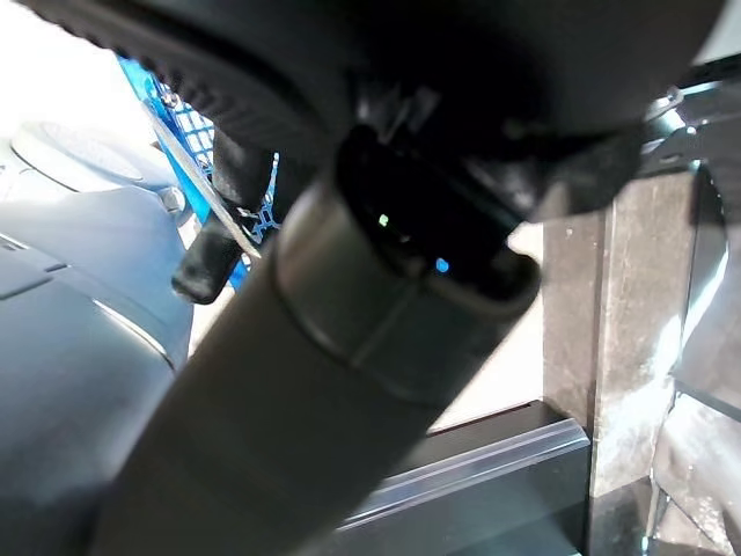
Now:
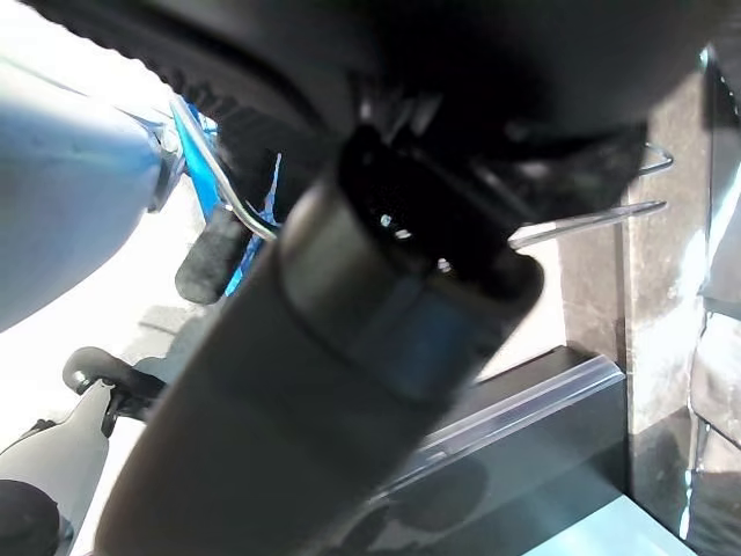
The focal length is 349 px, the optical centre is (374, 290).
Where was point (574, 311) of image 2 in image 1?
[552, 370]
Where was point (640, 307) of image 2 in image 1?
[611, 380]
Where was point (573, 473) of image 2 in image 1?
[532, 526]
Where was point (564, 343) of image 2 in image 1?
[540, 398]
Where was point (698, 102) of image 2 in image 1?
[686, 200]
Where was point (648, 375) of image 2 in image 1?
[613, 444]
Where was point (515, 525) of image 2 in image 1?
out of view
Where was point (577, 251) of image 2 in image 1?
[559, 317]
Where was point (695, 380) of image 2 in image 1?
[659, 453]
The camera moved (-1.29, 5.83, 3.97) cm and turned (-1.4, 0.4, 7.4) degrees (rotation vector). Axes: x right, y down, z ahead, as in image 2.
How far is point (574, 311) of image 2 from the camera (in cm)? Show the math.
Same point in image 1: (552, 370)
Lens distortion: small
Without the rotation = (552, 370) rotated by (1.4, -0.4, -7.4) degrees = (556, 338)
Disparity in y = 338 - 311 = 27 px
Pixels from centre = 338 - 290 = 48 px
Depth = (focal length * move down - pixels from centre * move ahead) / disparity = (349 * 5.83 - 48 * 3.97) / 27 = (2034.67 - 190.56) / 27 = 1844.11 / 27 = 68.3 cm
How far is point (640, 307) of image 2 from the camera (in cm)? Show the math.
Same point in image 1: (611, 380)
Lens distortion: small
Without the rotation = (611, 380) rotated by (1.4, -0.4, -7.4) degrees = (615, 340)
Disparity in y = 340 - 307 = 33 px
Pixels from centre = 340 - 290 = 50 px
Depth = (focal length * move down - pixels from centre * move ahead) / disparity = (349 * 5.83 - 50 * 3.97) / 33 = (2034.67 - 198.5) / 33 = 1836.17 / 33 = 55.6 cm
